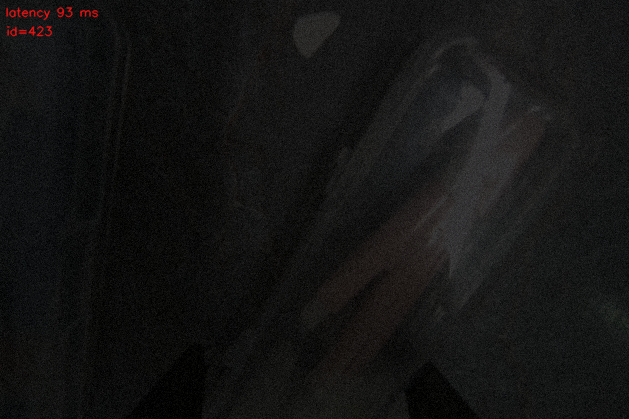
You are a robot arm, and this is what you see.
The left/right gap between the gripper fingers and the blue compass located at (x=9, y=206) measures 9.0 cm to the left.
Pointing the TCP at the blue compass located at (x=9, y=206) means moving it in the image up.
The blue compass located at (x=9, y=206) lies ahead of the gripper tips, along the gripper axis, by 1.4 cm.
